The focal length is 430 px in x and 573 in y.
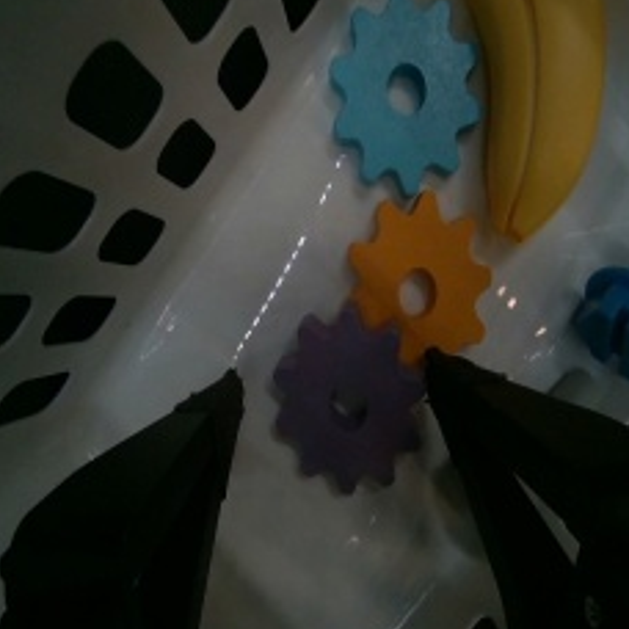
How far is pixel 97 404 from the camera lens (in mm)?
168

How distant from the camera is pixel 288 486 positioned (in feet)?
0.56

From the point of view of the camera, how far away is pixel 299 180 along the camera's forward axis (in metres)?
0.16

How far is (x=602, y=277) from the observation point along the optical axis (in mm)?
145

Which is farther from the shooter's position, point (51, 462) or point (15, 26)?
point (51, 462)

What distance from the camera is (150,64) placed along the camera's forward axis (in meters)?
0.10

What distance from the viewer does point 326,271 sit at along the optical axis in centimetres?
16.2

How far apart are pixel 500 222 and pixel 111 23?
121mm

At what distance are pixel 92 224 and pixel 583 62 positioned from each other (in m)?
0.14

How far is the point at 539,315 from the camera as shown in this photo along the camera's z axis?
16.1 centimetres

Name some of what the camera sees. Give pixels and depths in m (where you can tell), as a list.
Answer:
- white basket (139,166): 0.113 m
- purple gear (346,404)
- blue gear (406,103): 0.156 m
- orange gear (428,268): 0.153 m
- banana (539,81): 0.131 m

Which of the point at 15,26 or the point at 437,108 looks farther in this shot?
the point at 437,108

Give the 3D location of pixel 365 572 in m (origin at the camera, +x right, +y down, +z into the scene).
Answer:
(0.021, 0.078, 0.173)

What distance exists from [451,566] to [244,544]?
83 mm

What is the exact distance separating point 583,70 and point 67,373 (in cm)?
17.8

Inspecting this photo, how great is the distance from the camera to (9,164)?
0.267 ft

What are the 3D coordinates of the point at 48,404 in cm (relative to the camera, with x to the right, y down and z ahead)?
(-8.9, 2.3, 14.6)

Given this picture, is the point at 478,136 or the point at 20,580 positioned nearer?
the point at 20,580
